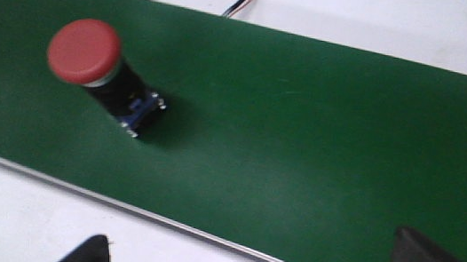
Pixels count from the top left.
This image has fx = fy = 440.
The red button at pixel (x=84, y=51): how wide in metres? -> Close to 0.036 metres.
